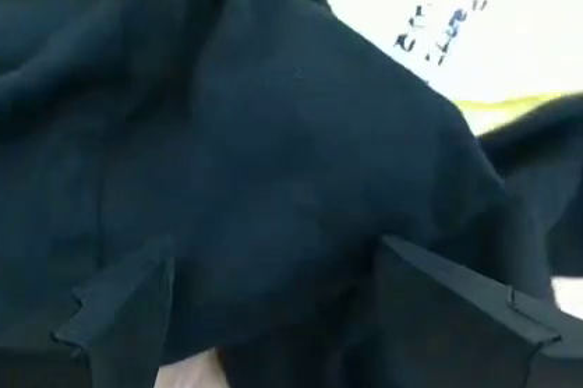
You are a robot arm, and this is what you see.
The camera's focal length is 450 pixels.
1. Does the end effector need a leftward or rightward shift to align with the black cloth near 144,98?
left
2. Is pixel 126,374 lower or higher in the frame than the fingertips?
lower
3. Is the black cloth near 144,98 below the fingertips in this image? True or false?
false
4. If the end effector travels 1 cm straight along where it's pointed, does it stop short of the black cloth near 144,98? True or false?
true
